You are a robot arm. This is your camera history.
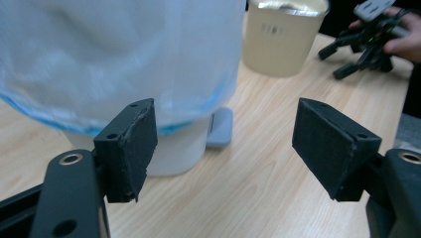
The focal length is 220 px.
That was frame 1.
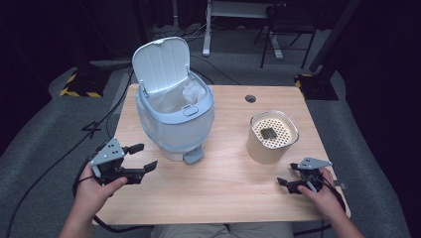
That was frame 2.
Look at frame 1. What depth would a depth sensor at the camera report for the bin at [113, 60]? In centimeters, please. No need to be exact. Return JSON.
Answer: {"result_cm": 14}
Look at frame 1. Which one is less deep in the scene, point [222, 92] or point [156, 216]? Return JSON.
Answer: {"result": "point [222, 92]"}
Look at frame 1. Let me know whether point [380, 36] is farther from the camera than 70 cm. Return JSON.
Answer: {"result": false}
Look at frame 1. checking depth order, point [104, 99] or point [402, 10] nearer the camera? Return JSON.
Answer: {"result": "point [104, 99]"}
